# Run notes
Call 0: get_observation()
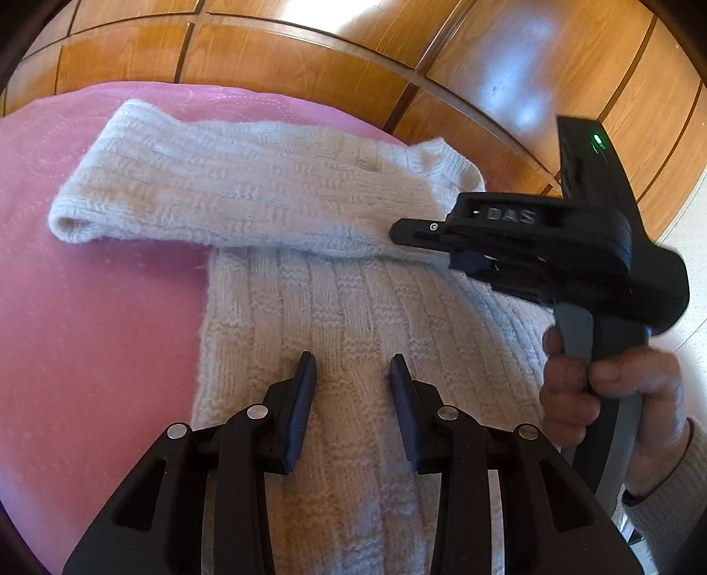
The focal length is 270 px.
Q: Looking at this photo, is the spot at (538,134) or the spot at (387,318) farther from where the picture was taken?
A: spot at (538,134)
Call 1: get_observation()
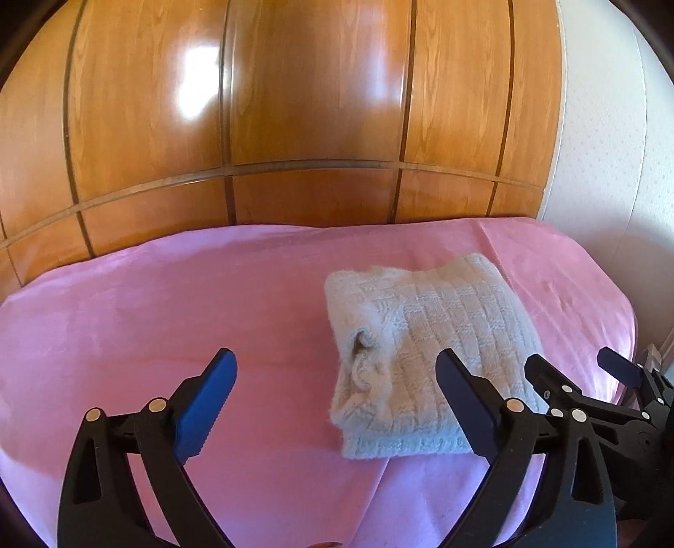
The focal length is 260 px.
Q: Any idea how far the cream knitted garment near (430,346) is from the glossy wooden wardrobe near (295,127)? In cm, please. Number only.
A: 47.1
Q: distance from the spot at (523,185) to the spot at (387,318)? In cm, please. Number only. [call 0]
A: 56.8
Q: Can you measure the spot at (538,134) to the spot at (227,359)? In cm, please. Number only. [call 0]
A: 63.9
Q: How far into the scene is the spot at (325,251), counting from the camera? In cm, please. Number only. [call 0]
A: 16.1
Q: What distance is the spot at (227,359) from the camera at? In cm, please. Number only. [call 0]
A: 10.4
